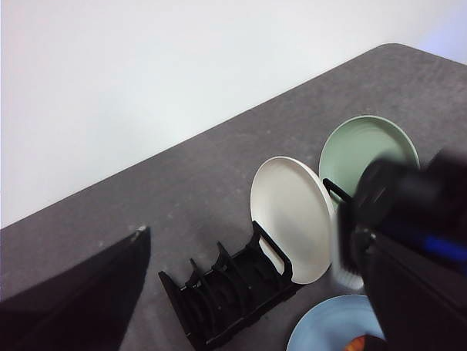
How would the gripper need to translate, in its own coordinates, for its tips to touch the blue plate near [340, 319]? Answer in mm. Right: 127 mm, down: 314 mm and forward: 284 mm.
